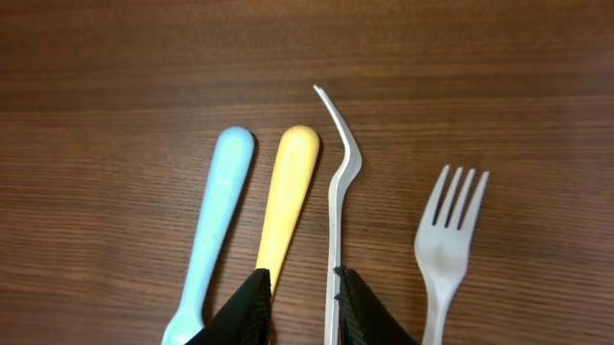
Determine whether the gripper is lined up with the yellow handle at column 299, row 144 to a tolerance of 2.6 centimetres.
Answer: Yes.
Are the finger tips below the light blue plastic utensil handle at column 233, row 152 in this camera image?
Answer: Yes.
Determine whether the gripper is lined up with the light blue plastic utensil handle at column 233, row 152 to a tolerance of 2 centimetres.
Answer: No.
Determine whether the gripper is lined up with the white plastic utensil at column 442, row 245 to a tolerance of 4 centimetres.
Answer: No.
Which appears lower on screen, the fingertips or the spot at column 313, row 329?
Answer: The spot at column 313, row 329 is lower in the image.
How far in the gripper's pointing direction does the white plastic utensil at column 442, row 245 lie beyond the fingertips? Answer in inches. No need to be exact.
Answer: 2 inches ahead.
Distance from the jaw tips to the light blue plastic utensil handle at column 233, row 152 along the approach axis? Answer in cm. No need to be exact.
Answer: Approx. 9 centimetres.
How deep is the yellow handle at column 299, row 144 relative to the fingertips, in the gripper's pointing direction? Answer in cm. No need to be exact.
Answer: 9 centimetres along the approach axis.
